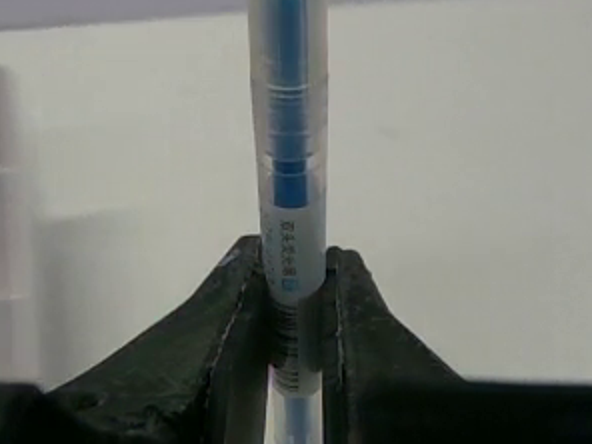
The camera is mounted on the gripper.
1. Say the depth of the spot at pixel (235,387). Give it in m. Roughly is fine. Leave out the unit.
0.10
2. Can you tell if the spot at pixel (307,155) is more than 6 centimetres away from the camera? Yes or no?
yes
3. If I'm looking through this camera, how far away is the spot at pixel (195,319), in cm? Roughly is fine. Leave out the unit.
11
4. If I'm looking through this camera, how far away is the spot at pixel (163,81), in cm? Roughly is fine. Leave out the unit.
55
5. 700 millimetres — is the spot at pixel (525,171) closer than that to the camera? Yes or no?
yes
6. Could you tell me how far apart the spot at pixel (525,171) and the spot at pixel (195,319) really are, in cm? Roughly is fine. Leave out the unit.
45
